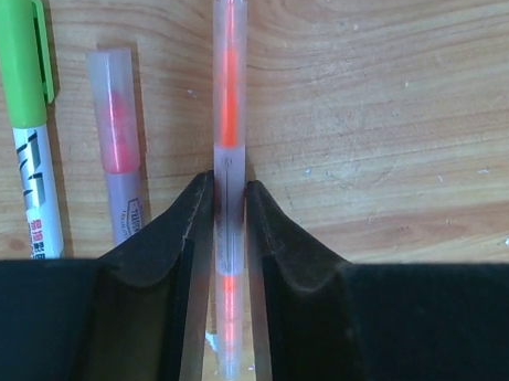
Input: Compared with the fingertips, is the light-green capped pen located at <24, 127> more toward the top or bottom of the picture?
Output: top
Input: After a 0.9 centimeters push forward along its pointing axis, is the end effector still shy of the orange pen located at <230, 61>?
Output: yes
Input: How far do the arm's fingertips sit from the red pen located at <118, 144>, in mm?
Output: 40 millimeters
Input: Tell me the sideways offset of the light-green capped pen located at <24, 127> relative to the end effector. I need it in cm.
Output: left by 6.2 centimeters
